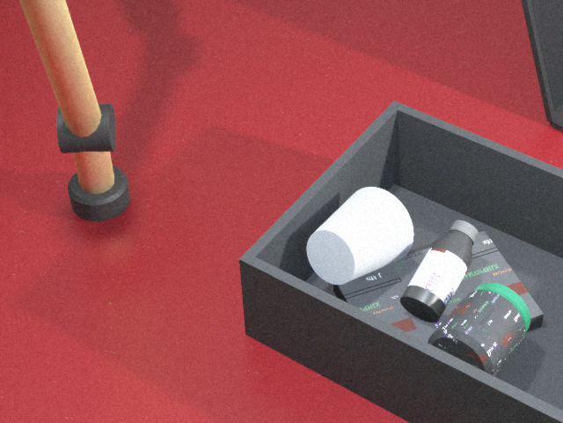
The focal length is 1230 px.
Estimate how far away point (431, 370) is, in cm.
117.2
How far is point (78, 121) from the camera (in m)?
1.354
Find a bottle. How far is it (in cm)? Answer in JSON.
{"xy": [440, 273], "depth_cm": 128.6}
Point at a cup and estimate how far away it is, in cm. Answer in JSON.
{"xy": [361, 236], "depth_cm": 128.4}
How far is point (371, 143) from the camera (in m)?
1.390
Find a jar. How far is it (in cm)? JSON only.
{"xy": [484, 328], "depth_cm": 120.4}
